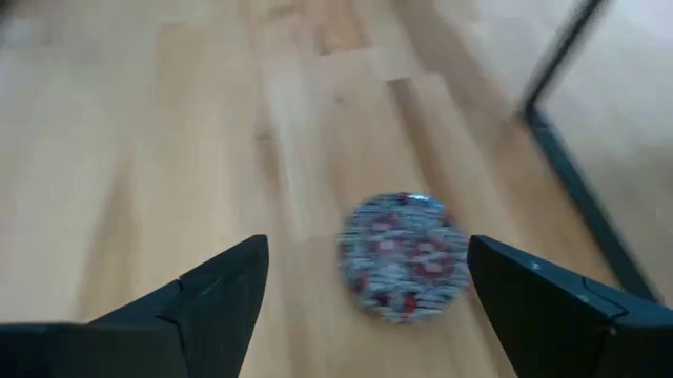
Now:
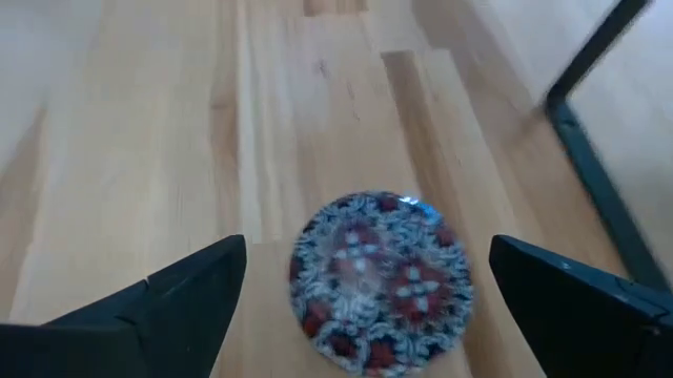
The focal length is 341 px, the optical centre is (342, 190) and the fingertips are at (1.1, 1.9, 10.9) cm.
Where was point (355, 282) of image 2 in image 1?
[387, 256]
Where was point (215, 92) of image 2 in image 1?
[257, 127]
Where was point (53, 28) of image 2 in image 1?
[119, 88]
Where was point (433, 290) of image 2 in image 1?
[444, 254]
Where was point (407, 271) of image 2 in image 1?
[422, 246]
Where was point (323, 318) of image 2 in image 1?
[367, 282]
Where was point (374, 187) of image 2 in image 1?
[392, 189]
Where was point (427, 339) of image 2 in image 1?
[442, 291]
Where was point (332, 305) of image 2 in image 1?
[372, 272]
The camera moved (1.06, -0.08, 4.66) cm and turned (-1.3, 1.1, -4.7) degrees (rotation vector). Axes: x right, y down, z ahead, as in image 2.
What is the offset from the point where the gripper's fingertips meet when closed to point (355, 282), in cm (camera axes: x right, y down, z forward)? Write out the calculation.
In image 1: (387, 256)
Lens distortion: small
With the camera's turn undone = (387, 256) rotated by (1.3, -1.1, 4.7) degrees = (375, 251)
Shift in y = 251 - 282 = -31 px
Pixels from centre = 251 - 190 = 61 px
Depth = (focal length * move down - pixels from centre * move ahead) / shift = (341 * (-0.08) - 61 * 4.66) / (-31) = (-27.28 - 284.26) / (-31) = -311.54 / (-31) = 10.0 cm
Right of the camera = (x - centre x) * depth / focal length = (355 - 342) * 10.0 / 341 = 0.4 cm
Down from the camera = (y - centre y) * depth / focal length = (282 - 190) * 10.0 / 341 = 2.7 cm
Offset = (right, down, depth) - fingertips = (0.4, 2.7, 10.0) - (1.1, 1.9, 10.9) = (-0.7, 0.8, -0.9) cm
Is that point where the fingertips would close? yes
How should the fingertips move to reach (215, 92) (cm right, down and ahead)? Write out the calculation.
In image 1: (257, 127)
Lens distortion: small
With the camera's turn undone = (257, 127) rotated by (1.3, -1.1, 4.7) degrees = (255, 112)
Shift in x = 255 - 215 = 40 px
Pixels from centre = 255 - 342 = -87 px
Depth = (focal length * move right - pixels from centre * move ahead) / shift = (341 * 1.06 - (-87) * 4.66) / 40 = (361.46 - (-405.42)) / 40 = 766.88 / 40 = 19.2 cm
Right of the camera = (x - centre x) * depth / focal length = (215 - 342) * 19.2 / 341 = -7.2 cm
Down from the camera = (y - centre y) * depth / focal length = (92 - 190) * 19.2 / 341 = -5.5 cm
Offset = (right, down, depth) - fingertips = (-7.2, -5.5, 19.2) - (1.1, 1.9, 10.9) = (-8.3, -7.4, 8.3) cm
Is that point where the fingertips would close? no
